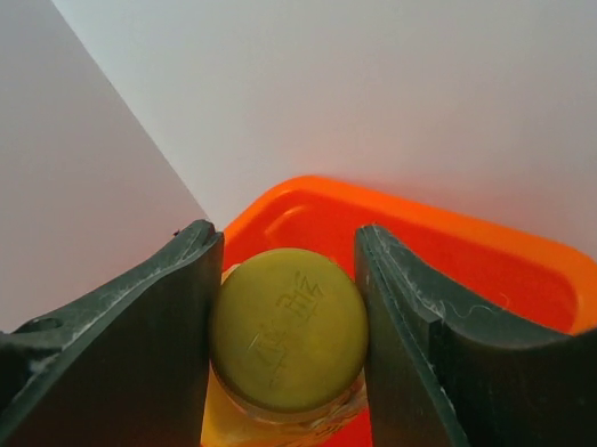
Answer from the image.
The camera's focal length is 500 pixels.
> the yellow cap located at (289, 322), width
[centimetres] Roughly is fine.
Around 3 cm, I'd say.
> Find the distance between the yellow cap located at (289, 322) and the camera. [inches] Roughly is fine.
Maybe 4 in.
